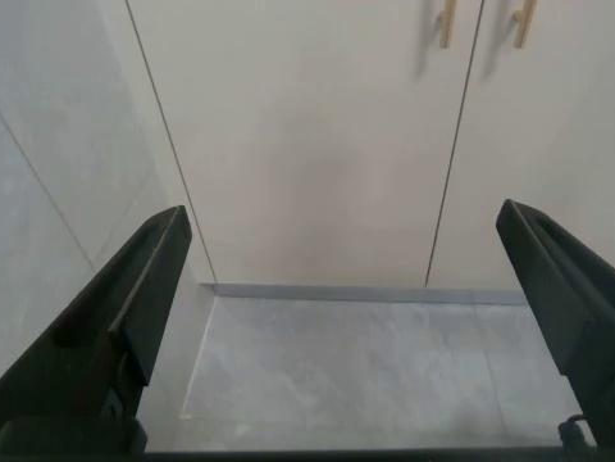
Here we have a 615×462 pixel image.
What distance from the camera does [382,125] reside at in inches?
21.58

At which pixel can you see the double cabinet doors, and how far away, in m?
(329,141), 0.570 m

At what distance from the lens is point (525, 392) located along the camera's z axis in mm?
721

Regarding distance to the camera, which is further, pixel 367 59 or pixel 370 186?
pixel 370 186

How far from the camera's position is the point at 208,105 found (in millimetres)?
546

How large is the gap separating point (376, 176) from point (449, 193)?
114 millimetres

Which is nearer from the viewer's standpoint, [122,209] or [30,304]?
[30,304]

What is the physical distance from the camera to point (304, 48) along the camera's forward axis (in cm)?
48.7

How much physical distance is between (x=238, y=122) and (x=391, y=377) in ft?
1.707

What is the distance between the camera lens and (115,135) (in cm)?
51.3

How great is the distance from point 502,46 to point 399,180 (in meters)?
0.212

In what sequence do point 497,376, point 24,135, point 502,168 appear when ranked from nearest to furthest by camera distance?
point 24,135 < point 502,168 < point 497,376

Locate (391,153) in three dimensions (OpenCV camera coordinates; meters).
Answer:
(0.116, -0.106, 0.576)

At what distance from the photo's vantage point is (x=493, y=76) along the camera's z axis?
1.616ft

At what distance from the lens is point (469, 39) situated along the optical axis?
1.528ft

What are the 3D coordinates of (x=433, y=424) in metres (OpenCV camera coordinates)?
(0.213, 0.326, 0.692)

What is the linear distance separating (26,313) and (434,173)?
1.677 feet

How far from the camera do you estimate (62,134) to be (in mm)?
418
